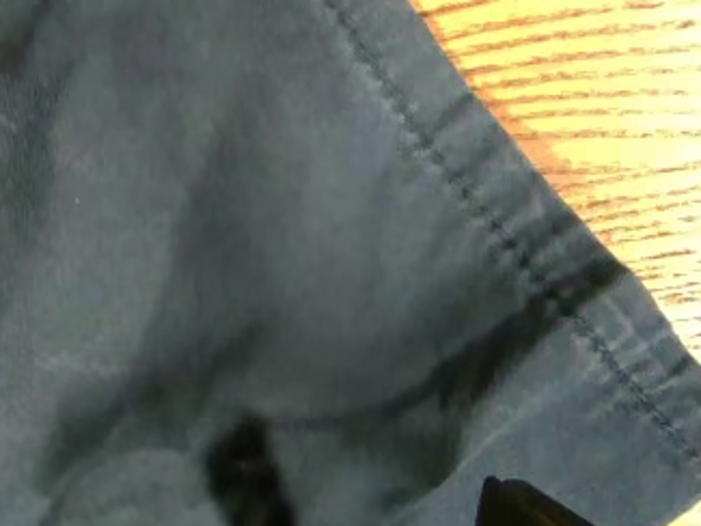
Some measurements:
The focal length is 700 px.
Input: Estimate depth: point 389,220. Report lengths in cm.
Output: 11.8 centimetres
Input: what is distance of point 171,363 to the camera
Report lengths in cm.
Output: 12.0 centimetres
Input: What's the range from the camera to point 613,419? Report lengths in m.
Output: 0.131 metres
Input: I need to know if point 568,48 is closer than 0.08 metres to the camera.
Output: No
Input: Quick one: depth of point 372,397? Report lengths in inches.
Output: 4.9 inches
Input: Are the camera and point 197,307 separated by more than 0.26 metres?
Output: No
